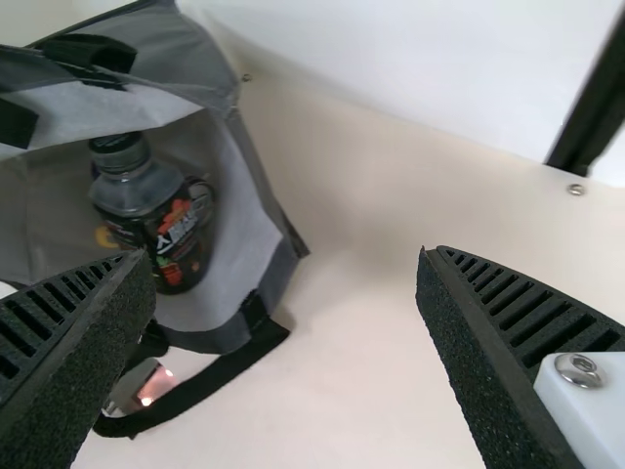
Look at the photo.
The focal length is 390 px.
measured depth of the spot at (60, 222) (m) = 0.398
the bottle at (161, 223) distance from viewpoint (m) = 0.313
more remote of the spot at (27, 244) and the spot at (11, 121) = spot at (27, 244)
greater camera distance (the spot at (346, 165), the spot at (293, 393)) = spot at (346, 165)
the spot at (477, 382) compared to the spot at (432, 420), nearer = spot at (477, 382)
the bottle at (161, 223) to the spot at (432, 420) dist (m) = 0.267
